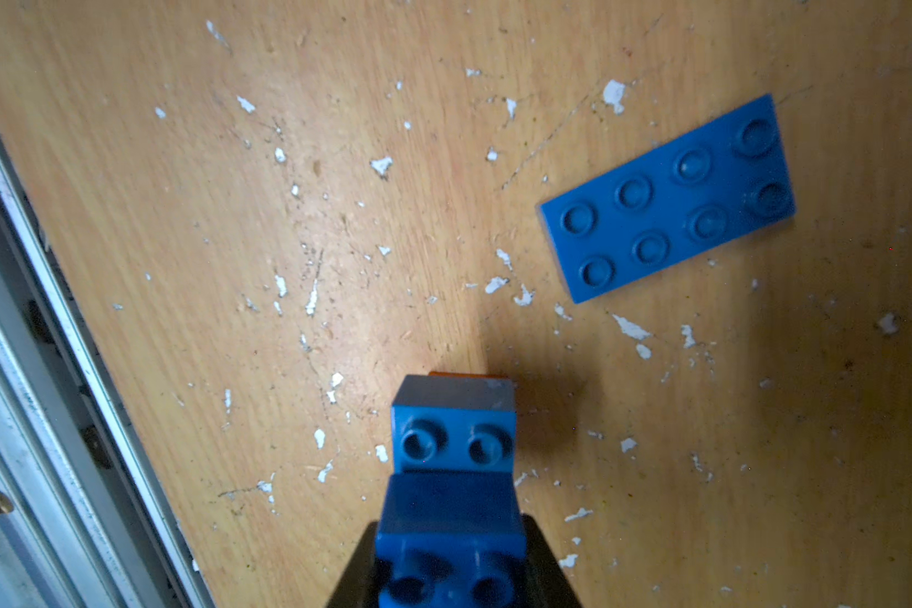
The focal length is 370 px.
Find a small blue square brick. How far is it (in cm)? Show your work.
Pixel: (451, 537)
Edge pixels: (387, 567), (521, 567)
Size in pixels = 521 - 387 = 134 px
Real size ≈ 2.8 cm
Depth = focal length · real size / size in pixels = 370 · 2.8 / 134 = 7.7 cm
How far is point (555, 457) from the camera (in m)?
0.154
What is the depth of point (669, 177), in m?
0.104
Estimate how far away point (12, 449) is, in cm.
19.4
